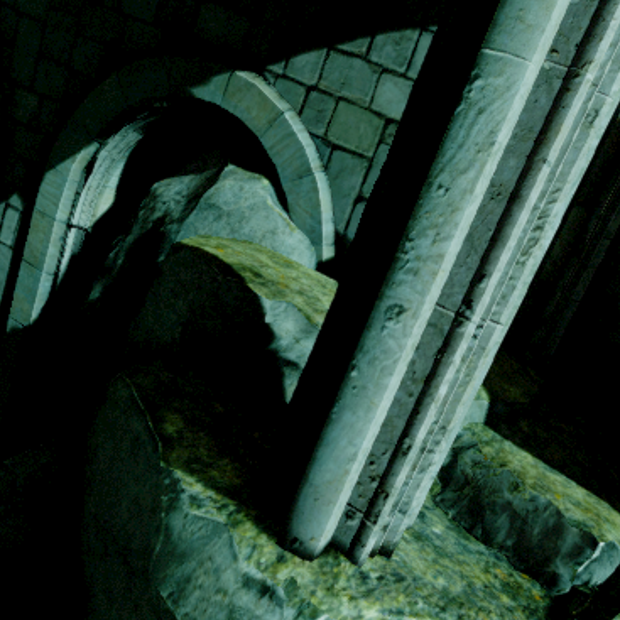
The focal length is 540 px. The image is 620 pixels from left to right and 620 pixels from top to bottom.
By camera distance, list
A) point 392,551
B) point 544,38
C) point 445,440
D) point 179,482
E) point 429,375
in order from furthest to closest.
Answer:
point 179,482
point 392,551
point 445,440
point 429,375
point 544,38

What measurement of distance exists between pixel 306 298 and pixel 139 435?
1504mm

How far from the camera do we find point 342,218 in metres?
5.36

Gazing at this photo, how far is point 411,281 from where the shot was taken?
1894mm

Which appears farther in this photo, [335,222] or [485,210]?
[335,222]

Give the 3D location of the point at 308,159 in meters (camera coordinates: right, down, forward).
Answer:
(0.02, -1.47, 5.40)

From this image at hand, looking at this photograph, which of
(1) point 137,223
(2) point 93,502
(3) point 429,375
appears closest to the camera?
(3) point 429,375

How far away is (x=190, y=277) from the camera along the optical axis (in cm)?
400

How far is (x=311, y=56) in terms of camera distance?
5.36m

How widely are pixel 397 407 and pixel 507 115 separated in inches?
44.5

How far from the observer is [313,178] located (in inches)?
212

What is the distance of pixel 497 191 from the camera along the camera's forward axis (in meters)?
1.85

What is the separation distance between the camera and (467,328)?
6.30 feet

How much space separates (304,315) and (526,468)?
177 cm

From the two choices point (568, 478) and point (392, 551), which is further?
point (568, 478)

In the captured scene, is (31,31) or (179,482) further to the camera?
(31,31)

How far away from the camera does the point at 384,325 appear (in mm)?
1956

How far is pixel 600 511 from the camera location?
3.00 meters

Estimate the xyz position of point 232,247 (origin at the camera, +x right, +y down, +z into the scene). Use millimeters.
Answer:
(-585, -494, 4470)

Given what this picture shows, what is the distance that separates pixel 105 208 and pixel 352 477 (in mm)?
6034

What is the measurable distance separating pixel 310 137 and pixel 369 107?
67 centimetres

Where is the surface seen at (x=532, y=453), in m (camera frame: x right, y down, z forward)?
(1.51, 0.97, 3.45)

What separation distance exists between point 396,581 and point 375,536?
232 mm
